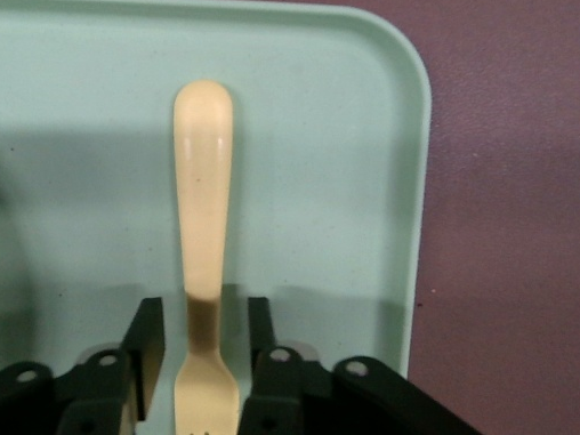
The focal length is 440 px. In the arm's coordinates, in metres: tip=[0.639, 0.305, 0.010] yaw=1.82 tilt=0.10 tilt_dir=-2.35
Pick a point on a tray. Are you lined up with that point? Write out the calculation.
Tray: at (19, 104)
Where the gripper would land: (205, 323)
Error right in the image: about -0.072 m
Error up in the image: about 0.083 m
Image right, in the arm's axes = (cos(yaw), sin(yaw)) = (cos(1.82), sin(1.82)) = (-0.247, 0.969)
Image up, in the arm's axes = (-sin(yaw), cos(yaw)) = (-0.969, -0.247)
Move = error right * image right + error up * image up = -0.072 * (-0.247, 0.969) + 0.083 * (-0.969, -0.247) = (-0.063, -0.090) m
Target = tip + move = (0.639, 0.305) + (-0.063, -0.090) = (0.576, 0.215) m
Distance to move = sqrt((-0.063)^2 + (-0.090)^2) = 0.110 m
Lined up (within 0.02 m)? 0.110 >= 0.02, so no
